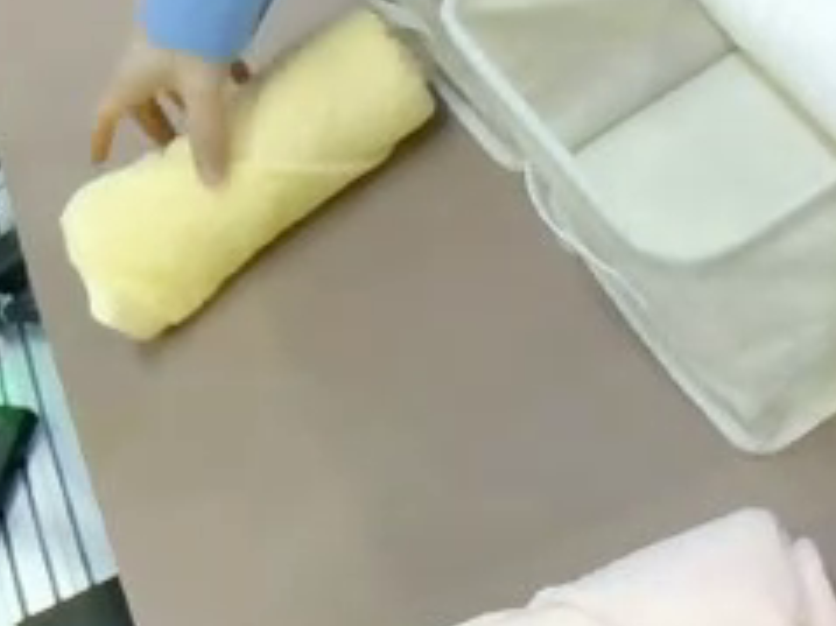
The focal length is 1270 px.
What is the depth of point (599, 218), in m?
0.47
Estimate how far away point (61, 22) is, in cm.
94.1
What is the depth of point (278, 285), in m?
0.71
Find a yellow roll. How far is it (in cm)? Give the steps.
Pixel: (152, 236)
Endpoints: (86, 284), (417, 68)
Apparent size = √((417 − 86)² + (284 − 68)²) = 395 px
Physical size ≈ 21.7 cm
Distance from the camera = focal length × physical size ÷ apparent size = 1270 × 21.7 ÷ 395 = 69.8 cm
